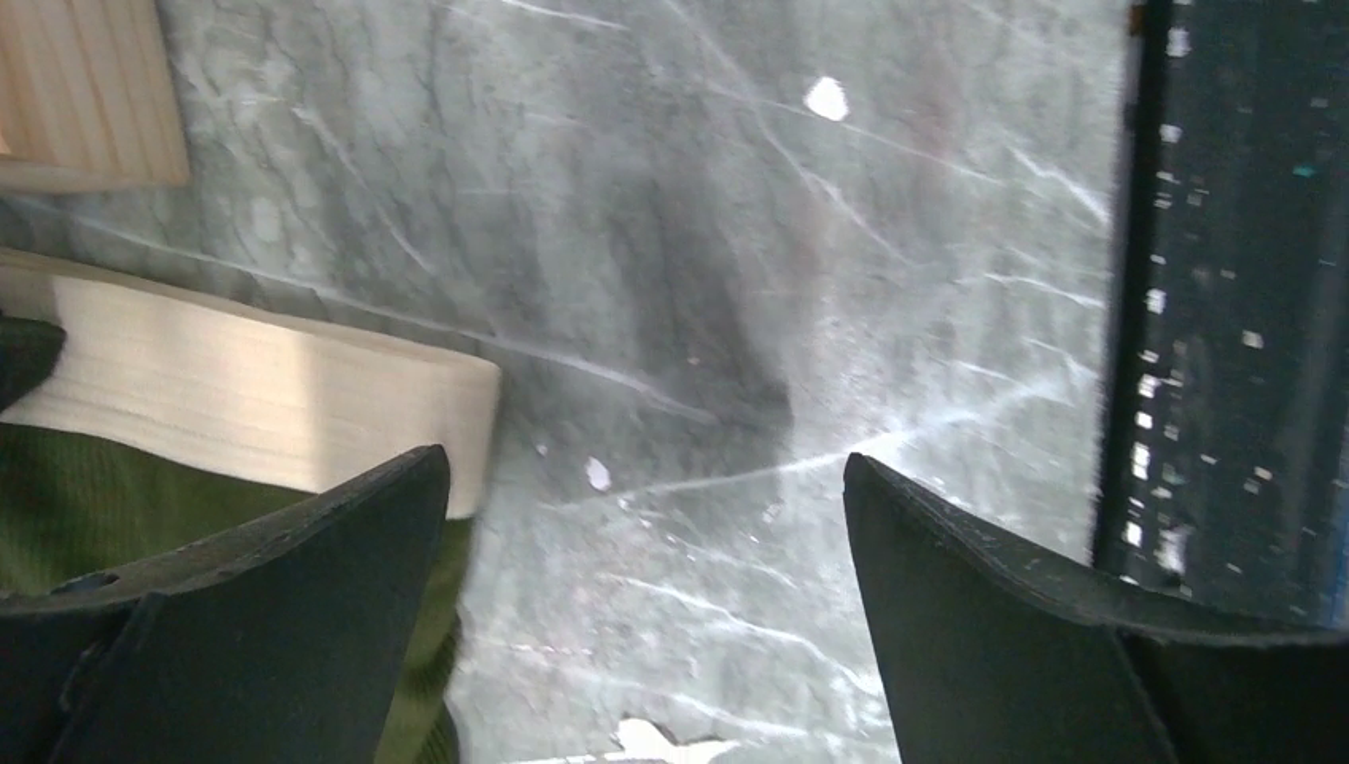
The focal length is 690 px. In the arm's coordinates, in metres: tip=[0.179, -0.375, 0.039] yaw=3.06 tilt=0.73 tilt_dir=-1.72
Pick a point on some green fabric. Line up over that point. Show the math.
Green fabric: pixel (105, 505)
Where the gripper would land: (642, 438)
Error right in the picture ≈ -0.132 m
Error up in the picture ≈ -0.016 m
Picture right, in the arm's axes = (cos(yaw), sin(yaw)) = (cos(3.06), sin(3.06)) = (-0.997, 0.082)
Picture up, in the arm's axes = (-sin(yaw), cos(yaw)) = (-0.082, -0.997)
Move = error right × picture right + error up × picture up = -0.132 × (-0.997, 0.082) + (-0.016) × (-0.082, -0.997) = (0.133, 0.005) m
Target = tip + move = (0.179, -0.375) + (0.133, 0.005) = (0.312, -0.370) m
Distance to move = √(0.133² + 0.005²) = 0.133 m
Lined up already (within 0.02 m)? 0.133 ≥ 0.02, so no
